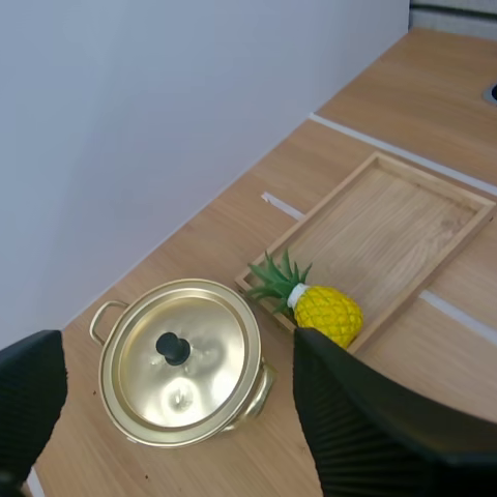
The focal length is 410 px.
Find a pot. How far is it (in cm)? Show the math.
Location: (195, 398)
Endpoints: (100, 392), (259, 334)
Size in the image = √((259 − 100)² + (392 − 334)²) = 169 px
Actual size ≈ 16.8 cm
Distance from the camera = focal length × actual size ÷ size in the image = 410 × 16.8 ÷ 169 = 40.8 cm
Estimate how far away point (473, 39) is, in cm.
64.3
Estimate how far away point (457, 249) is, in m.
0.44
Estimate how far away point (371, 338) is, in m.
0.41
